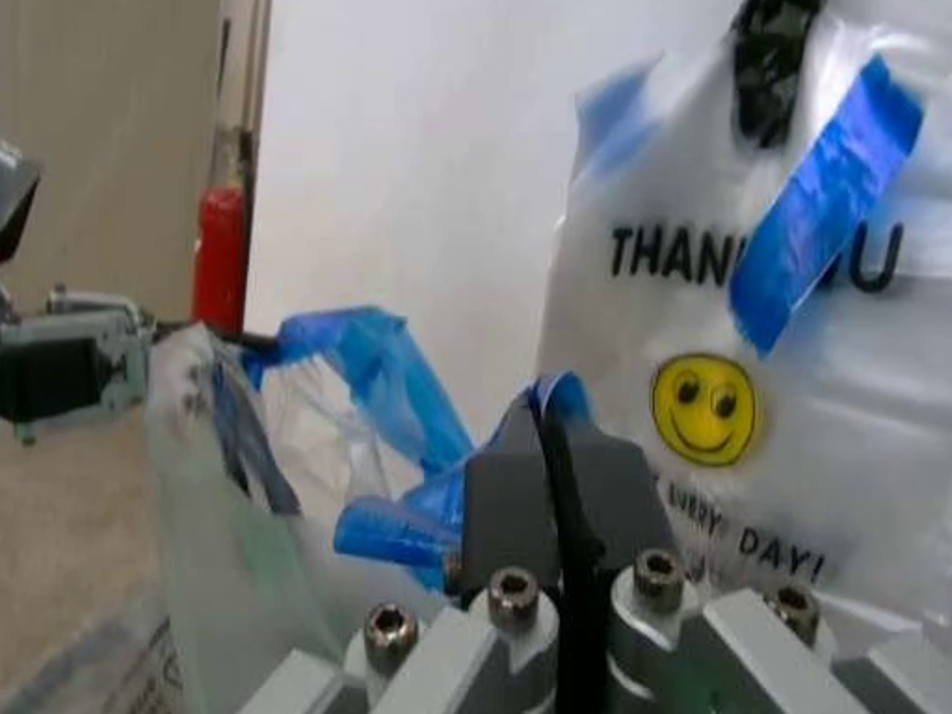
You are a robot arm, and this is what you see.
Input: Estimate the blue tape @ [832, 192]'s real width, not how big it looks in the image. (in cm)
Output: About 4.7 cm.
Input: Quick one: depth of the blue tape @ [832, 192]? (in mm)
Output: About 343 mm.
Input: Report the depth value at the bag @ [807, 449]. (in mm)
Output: About 363 mm.
